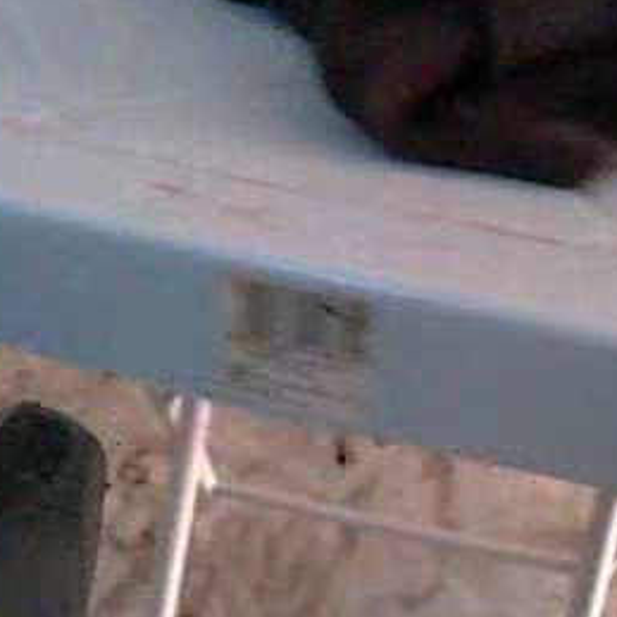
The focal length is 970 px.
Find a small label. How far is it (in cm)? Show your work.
Pixel: (294, 341)
Edges: (228, 340), (369, 365)
Apparent size = √((369 - 228)² + (365 - 340)²) = 143 px
True size ≈ 3.0 cm
Depth = focal length × true size / apparent size = 970 × 3.0 / 143 = 20.3 cm
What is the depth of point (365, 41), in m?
0.23
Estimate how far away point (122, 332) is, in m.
0.21
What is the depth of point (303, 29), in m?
0.28
